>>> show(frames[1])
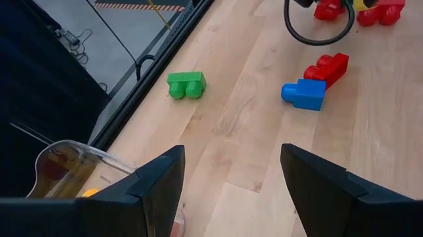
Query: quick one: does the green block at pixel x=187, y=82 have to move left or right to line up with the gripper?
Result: right
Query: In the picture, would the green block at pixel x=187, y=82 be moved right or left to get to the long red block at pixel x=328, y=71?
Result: right
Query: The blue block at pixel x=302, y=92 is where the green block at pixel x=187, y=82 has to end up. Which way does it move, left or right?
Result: right
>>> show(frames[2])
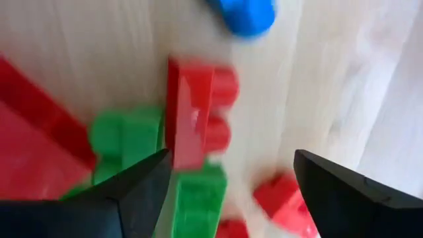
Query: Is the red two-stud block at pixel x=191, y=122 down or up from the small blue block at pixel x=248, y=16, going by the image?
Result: down
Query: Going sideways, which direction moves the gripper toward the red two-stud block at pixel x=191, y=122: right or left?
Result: left
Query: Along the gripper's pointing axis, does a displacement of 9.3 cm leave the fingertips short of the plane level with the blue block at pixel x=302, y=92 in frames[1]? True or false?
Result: true
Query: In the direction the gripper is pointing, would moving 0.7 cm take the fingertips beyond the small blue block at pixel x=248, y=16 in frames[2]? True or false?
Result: false
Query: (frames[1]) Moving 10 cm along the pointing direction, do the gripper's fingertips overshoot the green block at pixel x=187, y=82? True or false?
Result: false
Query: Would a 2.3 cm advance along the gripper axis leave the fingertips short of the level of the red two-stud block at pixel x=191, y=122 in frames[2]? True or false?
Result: false
